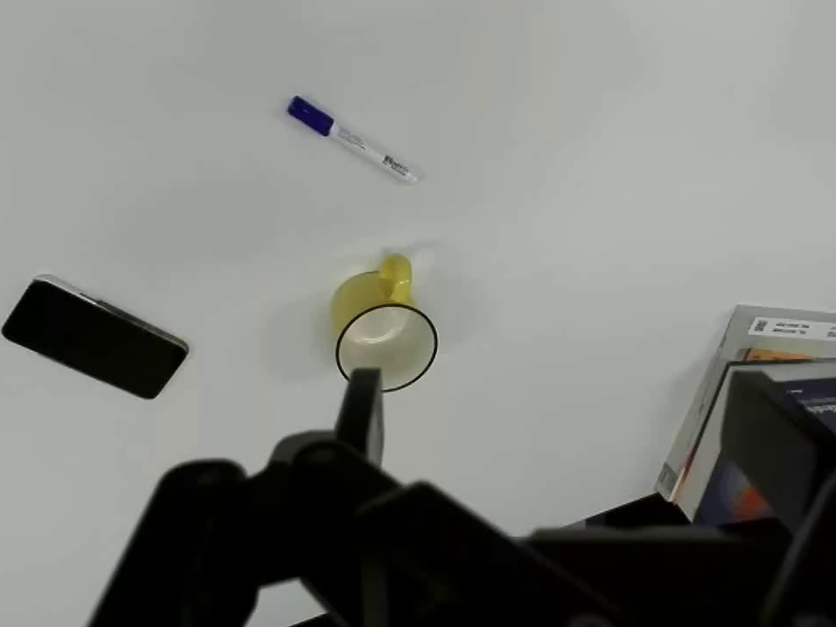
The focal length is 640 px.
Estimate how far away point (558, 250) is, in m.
0.699
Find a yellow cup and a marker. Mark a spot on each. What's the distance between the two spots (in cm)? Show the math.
Yellow cup: pixel (386, 333), depth ~ 65.3 cm
Marker: pixel (305, 111), depth ~ 54.7 cm
Difference in the image plane ~ 20.3 cm
Depth difference = 65.3 - 54.7 = 10.6 cm
Straight-line distance = sqrt(difference in the image plane**2 + depth difference**2) = sqrt(20.3**2 + 10.6**2) = 22.9 cm
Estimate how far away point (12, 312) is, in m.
0.569
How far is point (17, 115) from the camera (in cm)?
50.2
